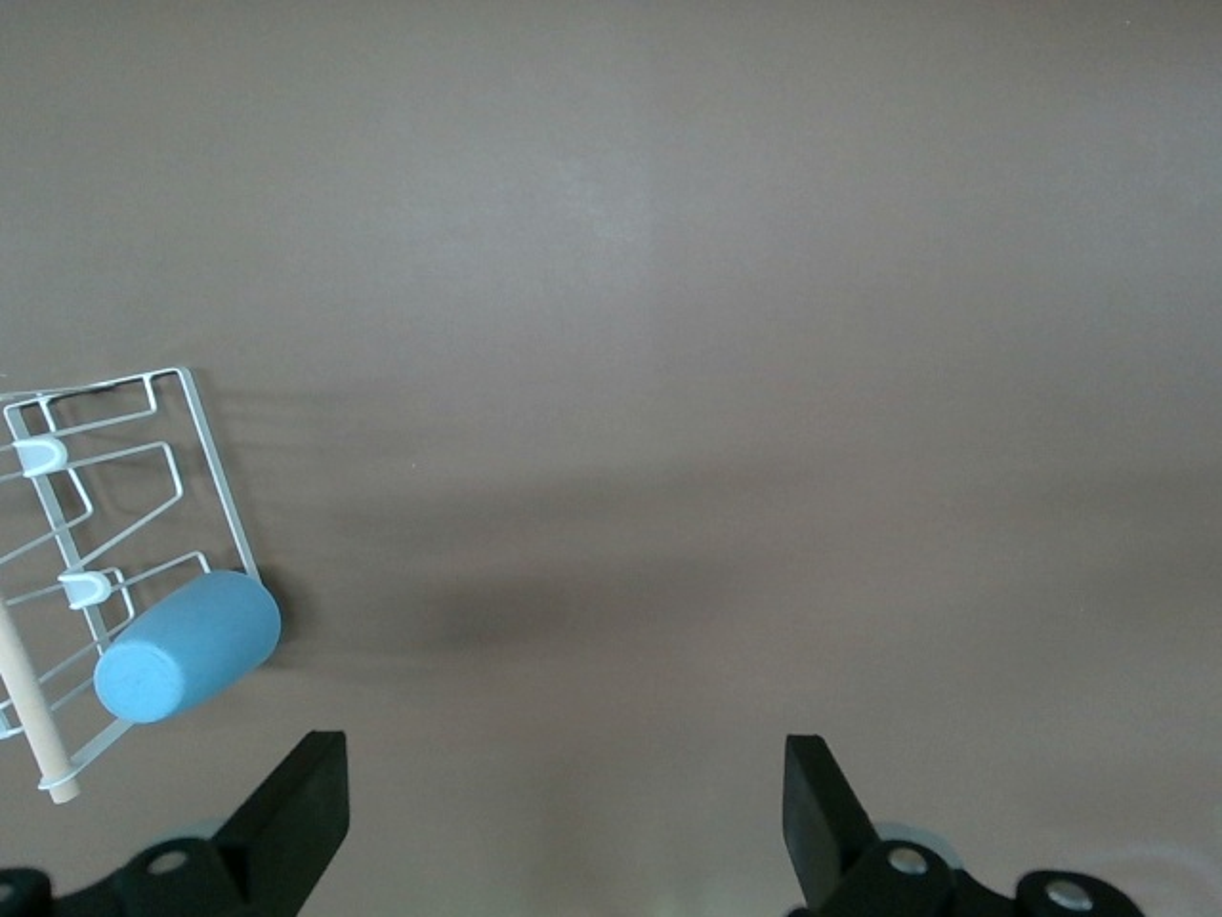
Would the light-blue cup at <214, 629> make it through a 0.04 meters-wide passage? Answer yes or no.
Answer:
no
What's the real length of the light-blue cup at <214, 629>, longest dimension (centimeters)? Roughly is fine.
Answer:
13 centimeters
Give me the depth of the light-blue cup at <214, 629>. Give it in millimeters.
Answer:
490 millimeters
